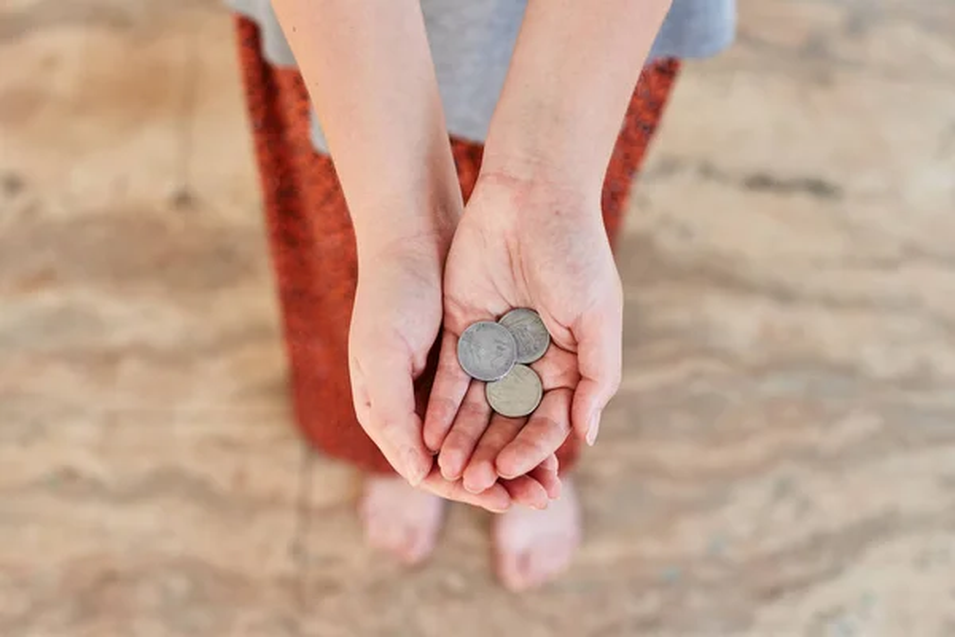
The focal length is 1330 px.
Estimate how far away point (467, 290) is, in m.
0.56
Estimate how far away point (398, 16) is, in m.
0.53
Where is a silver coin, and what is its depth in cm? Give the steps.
Location: (516, 392)
Opposite edges: (489, 403), (540, 381)
Size in the image = sqrt((540 - 489)**2 + (403 - 381)**2) = 56 px
True size ~ 2.3 cm
Depth = focal length * true size / size in the image = 1330 * 2.3 / 56 = 54.6 cm
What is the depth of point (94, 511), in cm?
78.8
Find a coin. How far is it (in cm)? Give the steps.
Location: (487, 351)
Opposite edges: (479, 322), (494, 379)
Size in the image = sqrt((494 - 479)**2 + (379 - 322)**2) = 59 px
True size ~ 2.5 cm
Depth = focal length * true size / size in the image = 1330 * 2.5 / 59 = 56.4 cm
